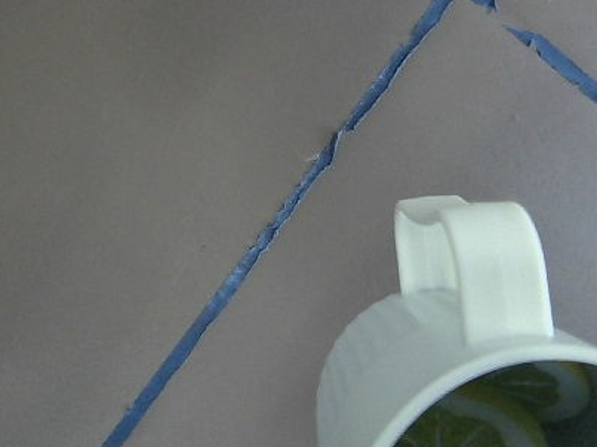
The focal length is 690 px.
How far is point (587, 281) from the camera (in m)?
0.443
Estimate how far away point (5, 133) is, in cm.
35.4
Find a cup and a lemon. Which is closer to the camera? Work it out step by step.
Cup: at (471, 314), depth ≈ 13.8 cm
Lemon: at (553, 388), depth ≈ 17.1 cm
Comparison: 13.8 < 17.1
Answer: cup
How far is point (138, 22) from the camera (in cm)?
35.2
